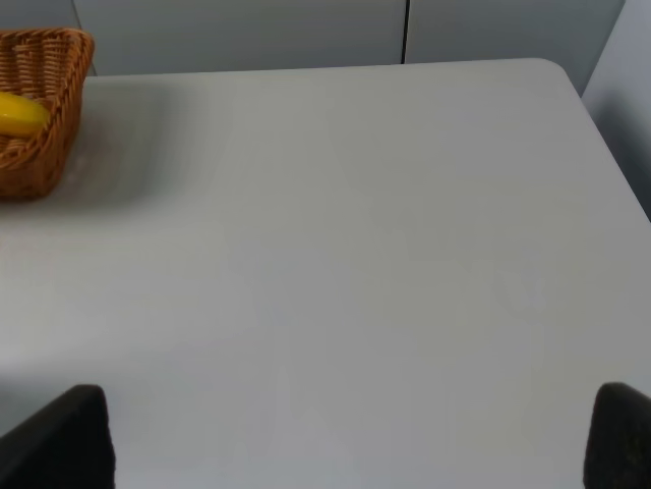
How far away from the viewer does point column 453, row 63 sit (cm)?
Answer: 66.0
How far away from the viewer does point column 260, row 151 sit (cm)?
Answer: 56.3
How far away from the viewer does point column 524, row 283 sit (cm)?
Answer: 46.6
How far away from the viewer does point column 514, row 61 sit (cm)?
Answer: 66.4
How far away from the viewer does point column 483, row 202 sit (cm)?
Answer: 52.4
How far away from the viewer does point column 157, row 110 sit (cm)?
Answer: 60.0
